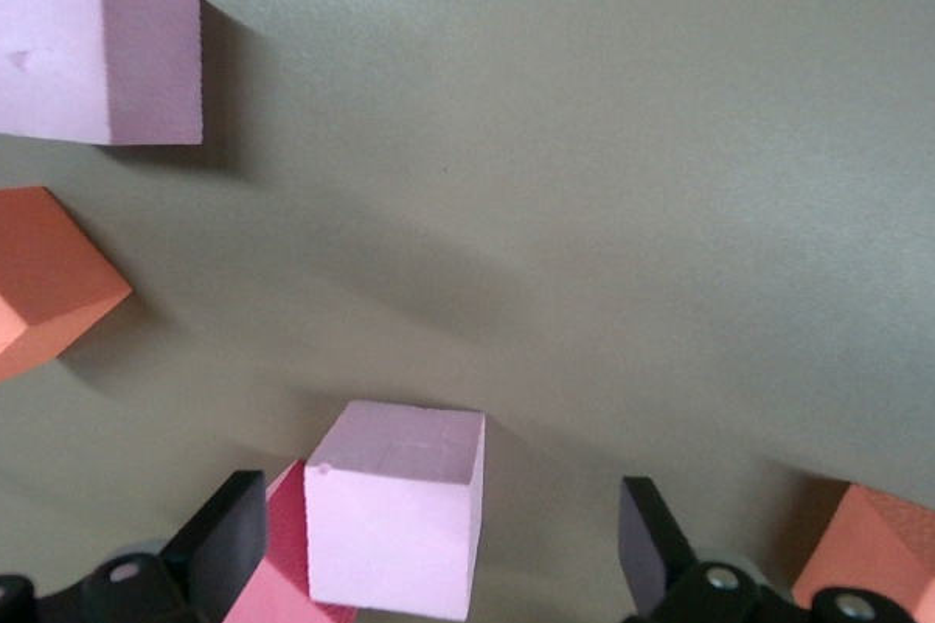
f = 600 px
> What left-right and up-down translation of the end effector aligns it with the pink block seen at (396, 508), leaving depth alone? (Unit: centimetres)
2.1 centimetres left, 2.8 centimetres down
> What left-right and up-down translation of the end effector aligns it with the cube seen at (440, 555), leaving depth alone? (Unit: centimetres)
0.5 centimetres left, 4.6 centimetres down
> After going 9 centimetres forward, am I still short of the pink block seen at (396, 508)? (yes/no)
no
> What's the approach distance from the fingertips to the cube seen at (440, 555)? (Unit: centimetres)
5.7 centimetres
